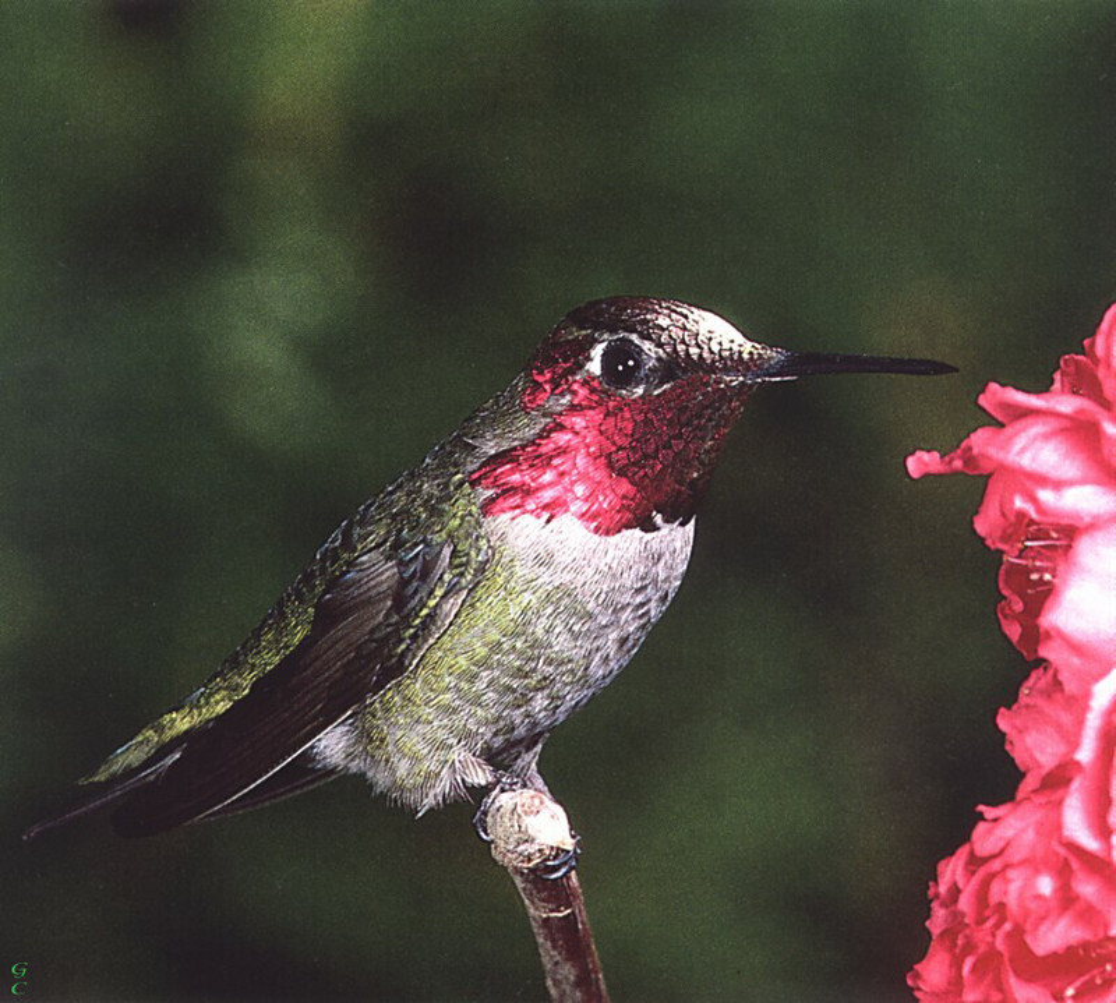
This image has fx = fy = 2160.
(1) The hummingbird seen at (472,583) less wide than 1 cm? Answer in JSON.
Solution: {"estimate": false}
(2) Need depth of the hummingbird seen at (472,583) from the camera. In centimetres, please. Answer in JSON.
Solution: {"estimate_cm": 20.0}
